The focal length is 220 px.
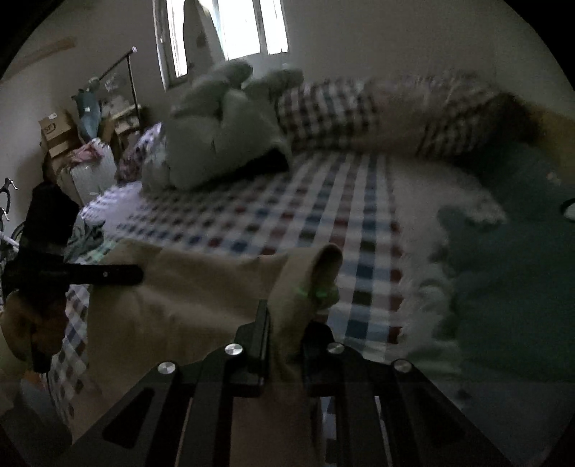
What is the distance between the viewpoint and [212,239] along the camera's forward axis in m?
0.38

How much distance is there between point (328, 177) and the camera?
0.51 m

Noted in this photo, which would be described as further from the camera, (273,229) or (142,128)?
(142,128)

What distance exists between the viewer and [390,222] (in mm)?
358

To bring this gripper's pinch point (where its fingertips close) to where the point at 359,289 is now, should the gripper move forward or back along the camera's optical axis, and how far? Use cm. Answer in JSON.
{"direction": "forward", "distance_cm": 14.9}

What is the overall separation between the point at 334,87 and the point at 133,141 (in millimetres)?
1369

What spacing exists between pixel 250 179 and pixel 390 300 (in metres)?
0.45

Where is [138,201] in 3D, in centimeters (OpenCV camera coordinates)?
(-49.2, -16.4, 62.8)

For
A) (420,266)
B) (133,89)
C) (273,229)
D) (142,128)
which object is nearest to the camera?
(420,266)

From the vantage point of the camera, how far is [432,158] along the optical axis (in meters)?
0.59

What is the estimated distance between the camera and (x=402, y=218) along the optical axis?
361 mm

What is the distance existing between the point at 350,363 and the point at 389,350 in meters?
0.19

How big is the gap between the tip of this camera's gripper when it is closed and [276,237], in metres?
0.24

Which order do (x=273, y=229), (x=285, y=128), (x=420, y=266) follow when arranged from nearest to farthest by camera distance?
1. (x=420, y=266)
2. (x=273, y=229)
3. (x=285, y=128)

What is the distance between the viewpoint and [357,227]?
14.28 inches

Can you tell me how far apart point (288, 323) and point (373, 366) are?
0.04 m

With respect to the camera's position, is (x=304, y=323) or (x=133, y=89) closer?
(x=304, y=323)

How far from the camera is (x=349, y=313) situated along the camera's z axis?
0.25 m

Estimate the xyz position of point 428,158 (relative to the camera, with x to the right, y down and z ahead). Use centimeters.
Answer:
(49.9, -31.3, 59.3)

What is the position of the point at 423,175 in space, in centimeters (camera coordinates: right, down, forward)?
(39.6, -21.1, 51.3)

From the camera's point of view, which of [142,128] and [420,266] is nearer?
[420,266]

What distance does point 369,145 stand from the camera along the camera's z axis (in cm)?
60.5

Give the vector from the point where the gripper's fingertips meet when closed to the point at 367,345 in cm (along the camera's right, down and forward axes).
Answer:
(9.1, 6.9, 8.6)

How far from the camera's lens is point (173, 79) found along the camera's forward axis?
1104 mm

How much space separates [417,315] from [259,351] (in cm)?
24.4

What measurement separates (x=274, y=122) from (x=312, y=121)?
4.80 inches

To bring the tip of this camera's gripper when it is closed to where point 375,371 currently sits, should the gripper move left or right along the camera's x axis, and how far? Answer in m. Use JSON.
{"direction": "right", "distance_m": 0.028}
